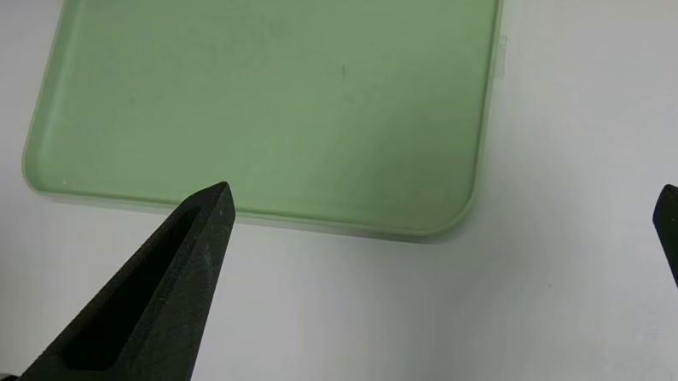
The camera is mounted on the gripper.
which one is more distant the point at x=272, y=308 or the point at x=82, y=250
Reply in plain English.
I think the point at x=82, y=250.
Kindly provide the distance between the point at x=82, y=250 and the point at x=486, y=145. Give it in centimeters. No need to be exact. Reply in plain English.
My estimate is 32 centimetres.
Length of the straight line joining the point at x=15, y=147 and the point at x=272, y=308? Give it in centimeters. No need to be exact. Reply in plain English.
About 30 centimetres.
